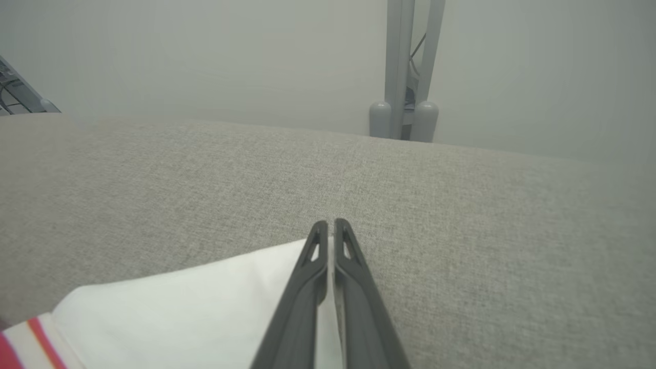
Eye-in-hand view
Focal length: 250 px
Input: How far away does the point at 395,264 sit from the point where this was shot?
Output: 4.8 in.
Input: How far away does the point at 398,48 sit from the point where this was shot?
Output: 14.6 in.
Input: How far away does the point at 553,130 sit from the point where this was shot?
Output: 14.7 in.
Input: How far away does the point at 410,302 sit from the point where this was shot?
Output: 4.3 in.
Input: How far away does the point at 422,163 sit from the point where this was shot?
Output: 6.7 in.
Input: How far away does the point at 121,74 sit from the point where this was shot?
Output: 21.7 in.
